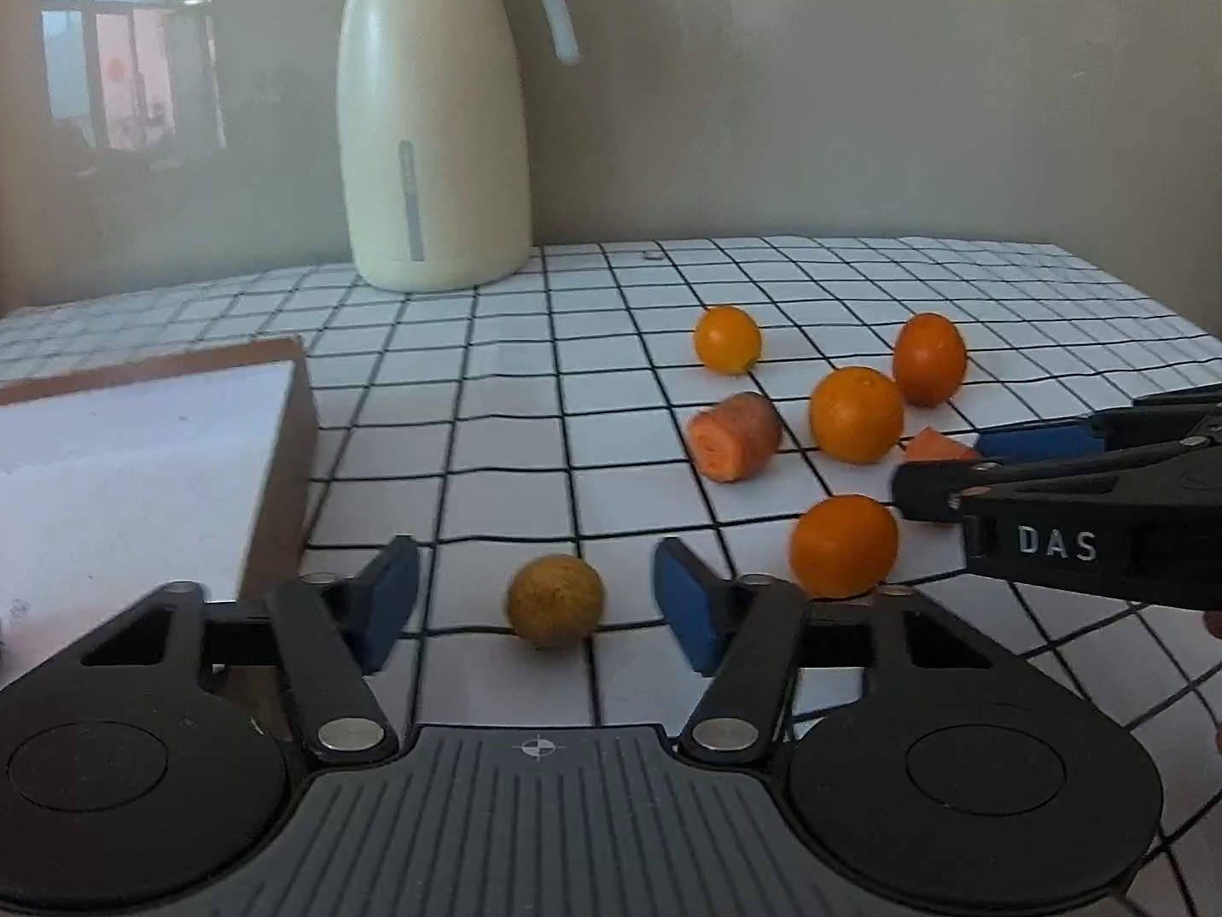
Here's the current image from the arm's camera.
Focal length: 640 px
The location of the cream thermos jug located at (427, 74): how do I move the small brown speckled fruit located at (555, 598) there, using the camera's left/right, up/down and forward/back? left by 74 millimeters, up by 255 millimeters, forward by 203 millimeters
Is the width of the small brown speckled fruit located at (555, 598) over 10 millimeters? yes
